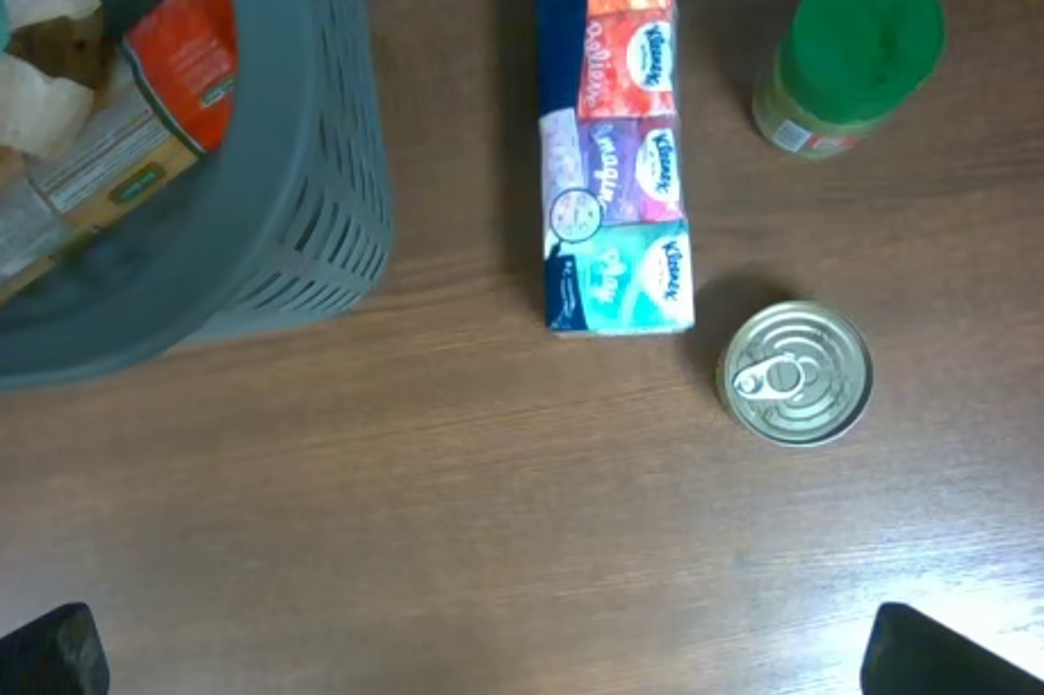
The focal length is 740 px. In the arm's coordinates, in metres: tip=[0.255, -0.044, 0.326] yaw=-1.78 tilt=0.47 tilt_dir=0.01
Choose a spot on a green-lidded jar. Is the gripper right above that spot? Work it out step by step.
Green-lidded jar: pixel (862, 46)
Where the gripper would land: (553, 449)
Gap right in the image ~ 0.141 m
Gap up in the image ~ 0.192 m
Image right, in the arm's axes = (cos(yaw), sin(yaw)) = (cos(-1.78), sin(-1.78)) = (-0.208, -0.978)
Image up, in the arm's axes = (-sin(yaw), cos(yaw)) = (0.978, -0.208)
Move = gap right * image right + gap up * image up = 0.141 * (-0.208, -0.978) + 0.192 * (0.978, -0.208) = (0.158, -0.178) m
New position = tip + move = (0.255, -0.044) + (0.158, -0.178) = (0.413, -0.222) m
Distance to move = sqrt(0.158**2 + (-0.178)**2) = 0.238 m
Lined up (within 0.02 m)? 0.238 >= 0.02, so no
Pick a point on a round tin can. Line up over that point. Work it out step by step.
Round tin can: pixel (796, 370)
Where the gripper would land: (553, 449)
Gap right in the image ~ 0.127 m
Gap up in the image ~ 0.046 m
Image right, in the arm's axes = (cos(yaw), sin(yaw)) = (cos(-1.78), sin(-1.78)) = (-0.208, -0.978)
Image up, in the arm's axes = (-sin(yaw), cos(yaw)) = (0.978, -0.208)
Move = gap right * image right + gap up * image up = 0.127 * (-0.208, -0.978) + 0.046 * (0.978, -0.208) = (0.019, -0.134) m
New position = tip + move = (0.255, -0.044) + (0.019, -0.134) = (0.274, -0.178) m
Distance to move = sqrt(0.019**2 + (-0.134)**2) = 0.135 m
Lined up to begin with (within 0.02 m)? 0.135 >= 0.02, so no
